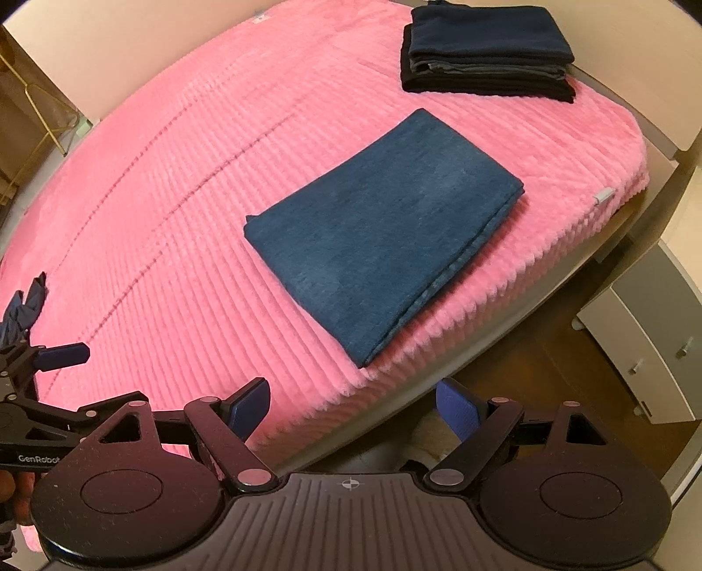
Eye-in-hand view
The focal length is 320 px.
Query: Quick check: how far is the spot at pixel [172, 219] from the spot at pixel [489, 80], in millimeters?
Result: 655 millimeters.
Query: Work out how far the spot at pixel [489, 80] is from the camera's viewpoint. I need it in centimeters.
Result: 46.6 centimeters.
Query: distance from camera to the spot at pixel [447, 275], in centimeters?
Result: 36.7 centimeters.
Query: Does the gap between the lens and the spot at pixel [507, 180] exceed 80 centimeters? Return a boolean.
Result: False
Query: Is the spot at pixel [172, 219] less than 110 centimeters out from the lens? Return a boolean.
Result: True
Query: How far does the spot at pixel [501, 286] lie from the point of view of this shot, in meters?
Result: 0.389 meters.
